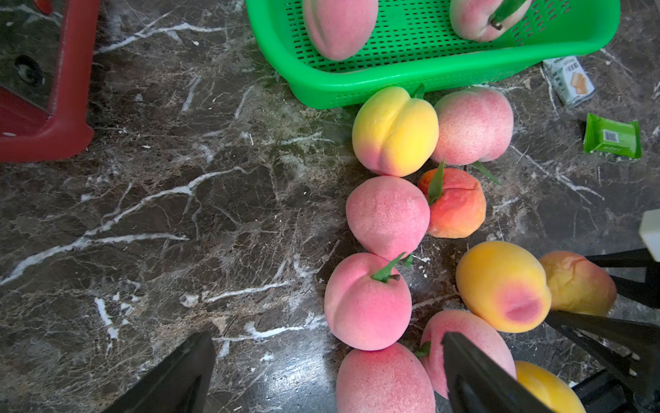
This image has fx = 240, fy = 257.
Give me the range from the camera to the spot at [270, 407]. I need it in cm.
23.1 cm
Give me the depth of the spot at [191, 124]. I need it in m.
0.252 m
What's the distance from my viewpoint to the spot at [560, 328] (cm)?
25.0 cm
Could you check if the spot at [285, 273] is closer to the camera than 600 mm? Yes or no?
yes
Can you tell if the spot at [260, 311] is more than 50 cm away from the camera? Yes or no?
no
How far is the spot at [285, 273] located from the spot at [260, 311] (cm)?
4.2 cm
